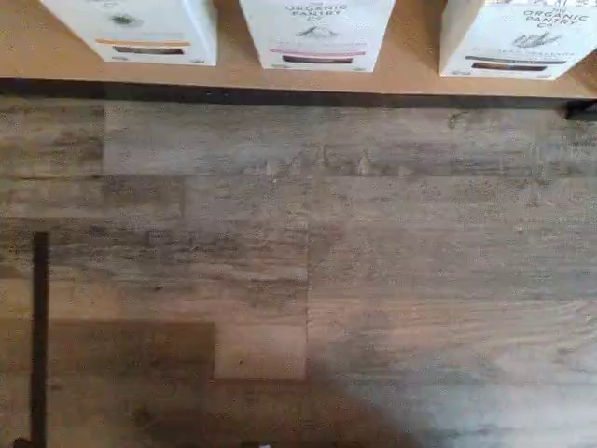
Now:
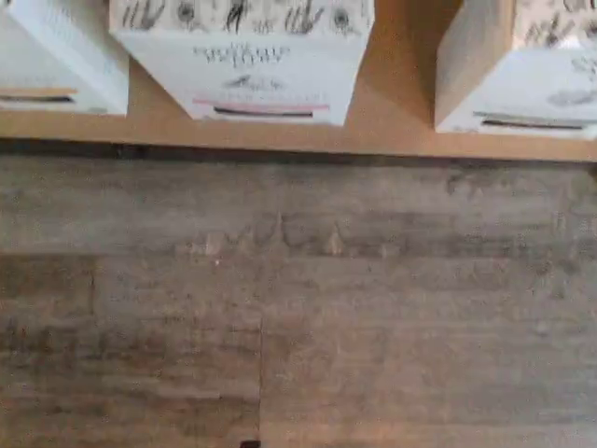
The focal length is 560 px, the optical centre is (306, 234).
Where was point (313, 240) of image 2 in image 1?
[348, 163]
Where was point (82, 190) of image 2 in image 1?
[175, 127]
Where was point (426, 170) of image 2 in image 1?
[433, 110]
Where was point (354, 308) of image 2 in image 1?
[378, 214]
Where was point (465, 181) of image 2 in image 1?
[463, 118]
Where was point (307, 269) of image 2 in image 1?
[343, 185]
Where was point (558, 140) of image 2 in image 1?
[529, 81]
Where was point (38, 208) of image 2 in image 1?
[142, 140]
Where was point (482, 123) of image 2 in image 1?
[472, 67]
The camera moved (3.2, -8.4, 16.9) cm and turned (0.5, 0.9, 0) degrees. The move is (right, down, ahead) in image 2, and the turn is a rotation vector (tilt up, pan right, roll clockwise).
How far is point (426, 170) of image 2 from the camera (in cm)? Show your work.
In image 1: (433, 110)
Lens distortion: small
With the camera's turn undone = (433, 110) rotated by (-0.5, -0.9, 0) degrees = (424, 116)
Parallax in y = 116 − 170 = -54 px
Pixels from centre = 116 − 234 = -118 px
Depth = (focal length × move down − pixels from centre × move ahead) / parallax = (560 × (-8.4) − (-118) × 16.9) / (-54) = (-4704 − (-1994.2)) / (-54) = -2709.8 / (-54) = 50.2 cm
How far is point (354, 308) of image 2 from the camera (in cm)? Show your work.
In image 1: (378, 214)
Lens distortion: small
With the camera's turn undone = (378, 214) rotated by (-0.5, -0.9, 0) degrees = (369, 219)
Parallax in y = 219 − 308 = -89 px
Pixels from centre = 219 − 234 = -15 px
Depth = (focal length × move down − pixels from centre × move ahead) / parallax = (560 × (-8.4) − (-15) × 16.9) / (-89) = (-4704 − (-253.5)) / (-89) = -4450.5 / (-89) = 50.0 cm
